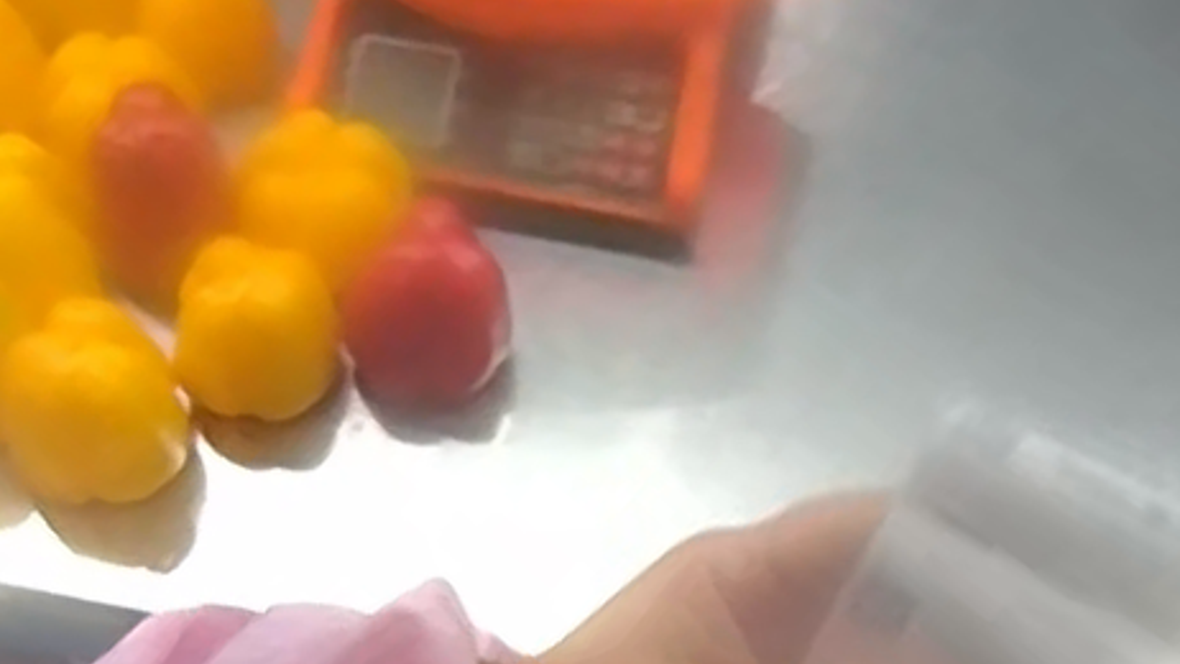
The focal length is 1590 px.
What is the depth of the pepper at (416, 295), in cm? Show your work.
Endpoints: (426, 195), (426, 424)
Real span ≈ 11.1 cm
Span in pixels = 424 − 195 = 229 px
Depth = focal length × real span ÷ span in pixels = 1590 × 11.1 ÷ 229 = 77.1 cm
